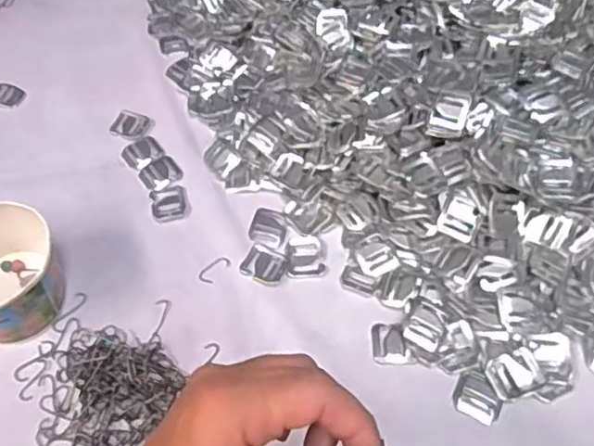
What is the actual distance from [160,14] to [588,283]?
49.2 centimetres

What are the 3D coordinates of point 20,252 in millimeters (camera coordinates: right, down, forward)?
(-233, 25, 514)

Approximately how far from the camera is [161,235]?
0.53m

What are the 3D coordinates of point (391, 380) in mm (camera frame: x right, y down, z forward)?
(67, 113, 482)

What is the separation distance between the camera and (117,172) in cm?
56.7

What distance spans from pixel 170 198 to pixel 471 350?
271 millimetres

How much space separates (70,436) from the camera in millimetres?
445

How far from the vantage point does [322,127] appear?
1.863 feet

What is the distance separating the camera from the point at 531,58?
570 mm

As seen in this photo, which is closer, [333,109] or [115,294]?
[115,294]

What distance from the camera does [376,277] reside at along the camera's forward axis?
519mm

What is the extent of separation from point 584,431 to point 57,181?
45.9 cm

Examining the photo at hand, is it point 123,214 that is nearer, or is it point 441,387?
point 441,387

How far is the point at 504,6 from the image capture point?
624 millimetres

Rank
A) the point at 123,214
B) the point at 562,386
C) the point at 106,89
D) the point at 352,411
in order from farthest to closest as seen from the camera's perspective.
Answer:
the point at 106,89
the point at 123,214
the point at 562,386
the point at 352,411

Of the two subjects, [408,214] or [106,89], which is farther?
[106,89]

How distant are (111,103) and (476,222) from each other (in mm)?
360

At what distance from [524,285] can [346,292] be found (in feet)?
0.43

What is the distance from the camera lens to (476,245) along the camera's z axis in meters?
0.51

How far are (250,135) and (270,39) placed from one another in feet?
0.42

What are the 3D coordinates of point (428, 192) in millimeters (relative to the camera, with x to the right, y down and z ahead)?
(103, -26, 524)

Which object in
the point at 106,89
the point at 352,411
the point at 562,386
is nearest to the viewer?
the point at 352,411

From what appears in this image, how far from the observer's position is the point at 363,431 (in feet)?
0.85
